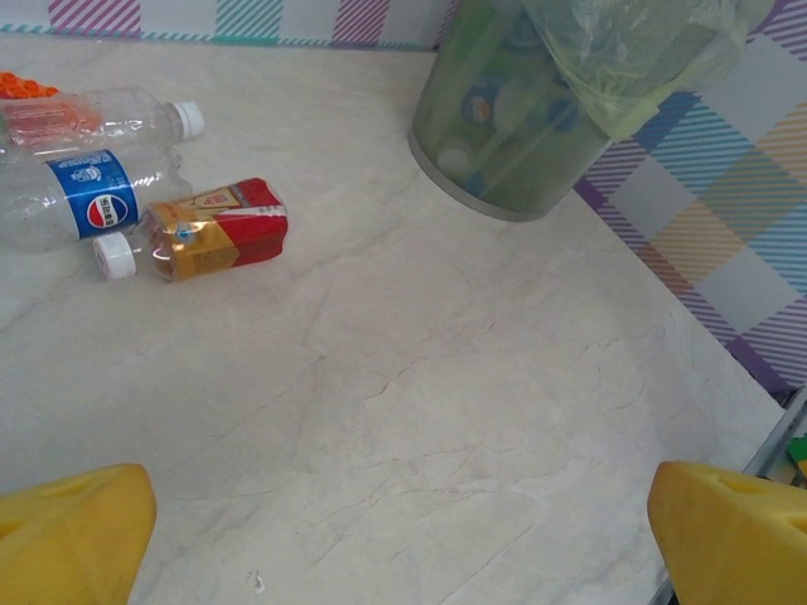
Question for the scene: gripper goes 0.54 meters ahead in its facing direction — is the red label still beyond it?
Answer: No
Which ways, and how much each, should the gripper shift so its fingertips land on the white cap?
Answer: Left: 0.180 meters / up: 0.028 meters / forward: 0.390 meters
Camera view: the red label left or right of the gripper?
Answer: Left
